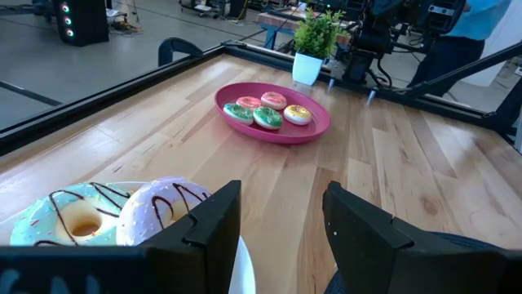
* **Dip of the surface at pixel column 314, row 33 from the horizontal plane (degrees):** 67 degrees
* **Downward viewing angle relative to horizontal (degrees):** 32 degrees
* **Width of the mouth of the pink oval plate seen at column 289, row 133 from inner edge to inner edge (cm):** 19 cm
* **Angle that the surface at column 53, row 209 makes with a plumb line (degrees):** 79 degrees
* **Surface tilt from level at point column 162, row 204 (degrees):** 33 degrees
